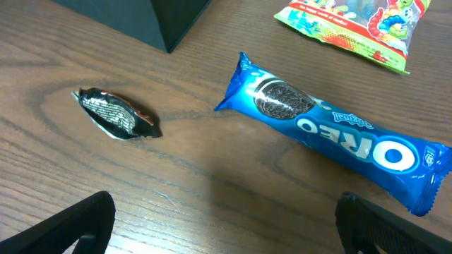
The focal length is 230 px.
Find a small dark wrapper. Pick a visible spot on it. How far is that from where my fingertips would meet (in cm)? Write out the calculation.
Where the fingertips would meet: pixel (223, 210), depth ≈ 9.5 cm
Small dark wrapper: pixel (120, 120), depth ≈ 19.0 cm
Ahead = object depth − fingertip depth = 19.0 − 9.5 = 9.5 cm
Right of the fingertips ≈ -8.6 cm
Down from the fingertips ≈ -4.0 cm
Distance = √(ahead² + right² + down²) = √(9.5² + (-8.6)² + (-4.0)²) = 13.4 cm
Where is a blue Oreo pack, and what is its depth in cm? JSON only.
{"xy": [404, 161], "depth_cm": 16.2}
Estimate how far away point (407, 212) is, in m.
0.188
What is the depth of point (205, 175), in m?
0.199
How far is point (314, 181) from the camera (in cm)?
19.7
